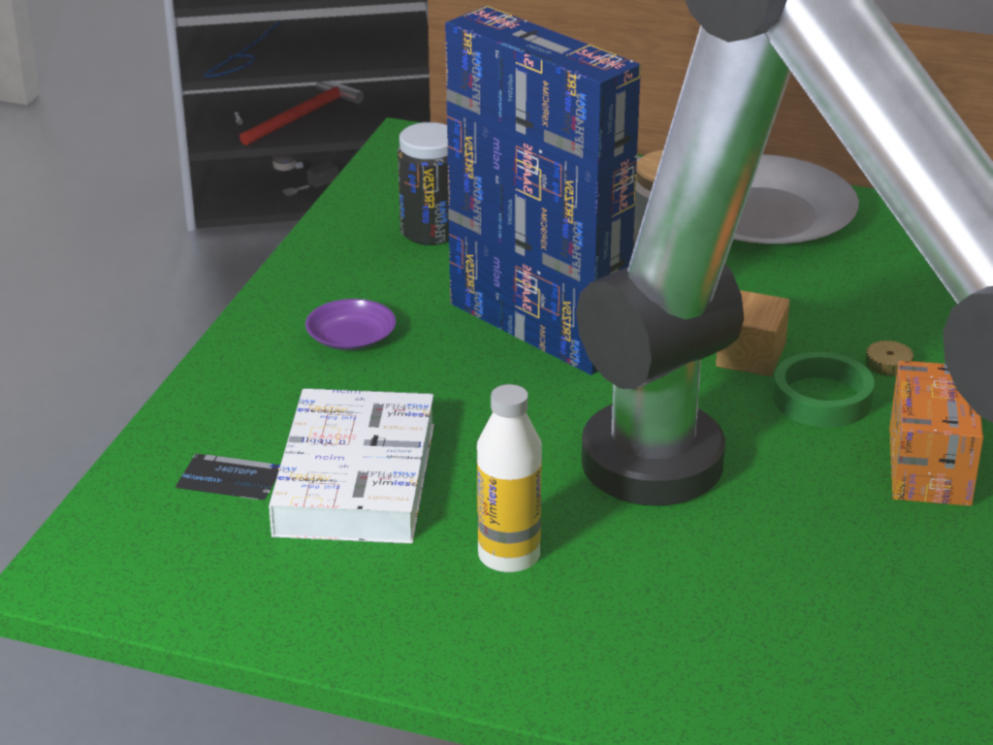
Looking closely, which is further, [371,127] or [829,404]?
[371,127]

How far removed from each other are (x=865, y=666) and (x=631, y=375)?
31.6 centimetres

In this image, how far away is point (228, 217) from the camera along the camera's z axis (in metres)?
3.968

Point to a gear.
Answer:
(887, 357)

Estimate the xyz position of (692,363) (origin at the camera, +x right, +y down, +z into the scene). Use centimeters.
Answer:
(17.2, -0.8, 170.3)

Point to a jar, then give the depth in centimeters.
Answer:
(424, 183), 208.8 centimeters

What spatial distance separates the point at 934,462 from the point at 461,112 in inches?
22.29

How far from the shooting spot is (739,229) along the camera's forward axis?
215.7 cm

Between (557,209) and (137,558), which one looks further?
(557,209)

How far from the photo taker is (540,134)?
1828 mm

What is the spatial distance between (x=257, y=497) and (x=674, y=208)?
471mm

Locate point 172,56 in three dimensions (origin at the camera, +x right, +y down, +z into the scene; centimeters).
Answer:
(-62.6, -60.9, 374.7)

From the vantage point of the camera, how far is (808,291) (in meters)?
2.053

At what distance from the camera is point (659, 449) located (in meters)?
1.738

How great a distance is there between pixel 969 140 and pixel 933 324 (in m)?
0.658

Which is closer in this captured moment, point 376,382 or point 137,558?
point 137,558

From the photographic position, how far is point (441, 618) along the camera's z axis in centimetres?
161.6

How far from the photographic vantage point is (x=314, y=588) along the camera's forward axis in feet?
5.408

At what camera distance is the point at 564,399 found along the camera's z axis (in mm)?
1886
